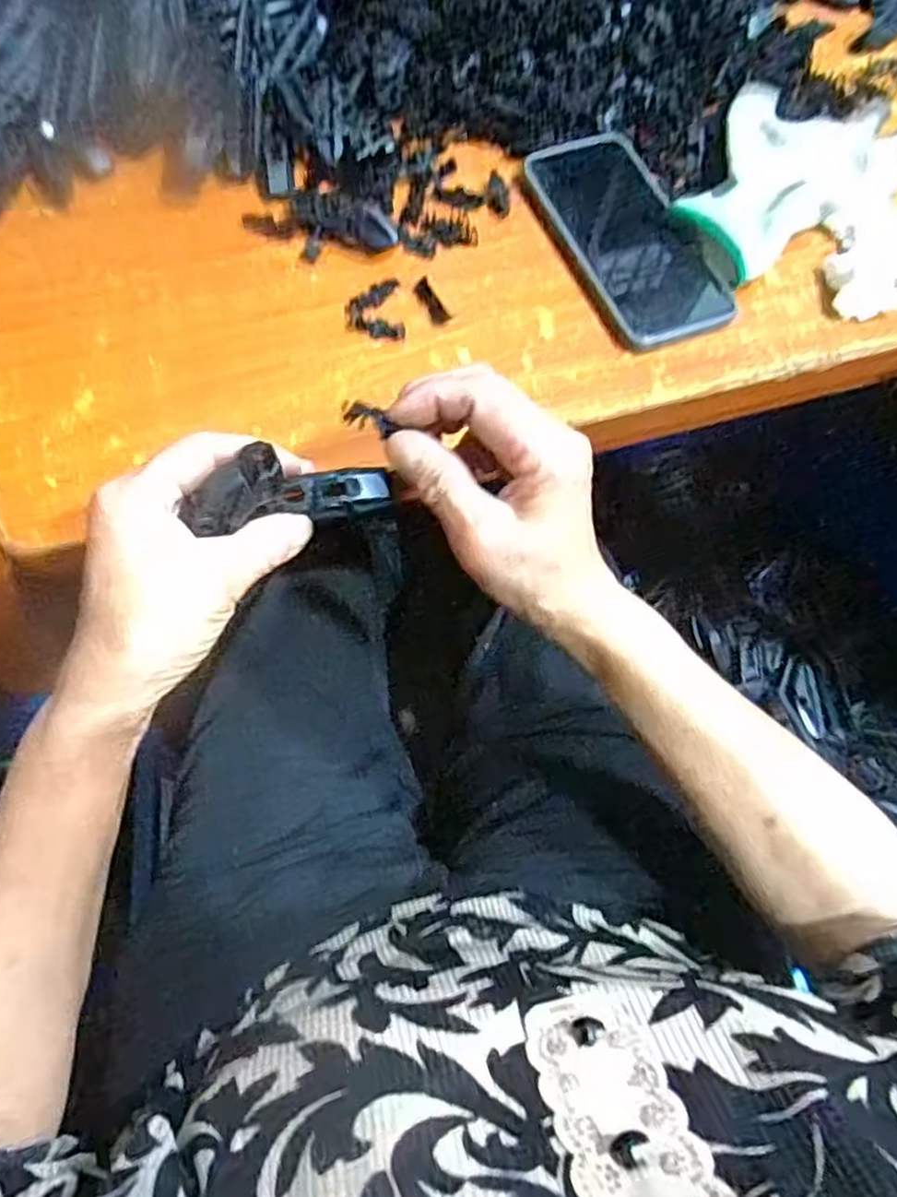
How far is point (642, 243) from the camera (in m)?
0.465
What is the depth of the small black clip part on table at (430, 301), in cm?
45.1
